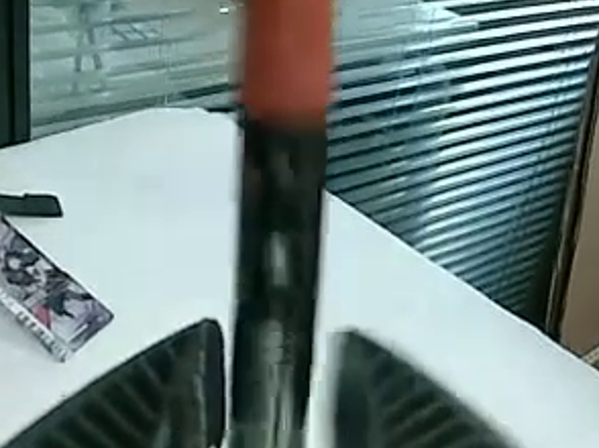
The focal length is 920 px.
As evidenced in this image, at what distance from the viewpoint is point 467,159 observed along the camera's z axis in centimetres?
118.7

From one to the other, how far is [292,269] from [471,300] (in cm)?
48.8

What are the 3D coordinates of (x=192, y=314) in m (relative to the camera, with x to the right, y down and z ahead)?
(-0.064, 0.054, 0.548)

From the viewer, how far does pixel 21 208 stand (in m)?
0.60

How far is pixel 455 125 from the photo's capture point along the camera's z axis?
3.729ft

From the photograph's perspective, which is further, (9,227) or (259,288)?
(9,227)

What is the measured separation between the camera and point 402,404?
0.12 m

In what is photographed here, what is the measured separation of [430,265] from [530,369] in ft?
0.35

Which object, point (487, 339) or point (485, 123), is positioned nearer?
point (487, 339)

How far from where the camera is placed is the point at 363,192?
1.09 m

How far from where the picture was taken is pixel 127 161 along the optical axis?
688 millimetres

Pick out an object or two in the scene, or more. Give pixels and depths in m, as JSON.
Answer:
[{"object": "marker", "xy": [282, 121], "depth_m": 0.119}]

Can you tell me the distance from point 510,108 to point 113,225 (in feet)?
2.36

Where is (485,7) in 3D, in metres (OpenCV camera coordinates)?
(0.216, -0.252, 1.066)

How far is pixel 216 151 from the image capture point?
72.3cm

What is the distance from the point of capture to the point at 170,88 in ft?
2.74

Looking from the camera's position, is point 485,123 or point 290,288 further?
point 485,123

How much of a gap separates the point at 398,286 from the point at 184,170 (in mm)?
194
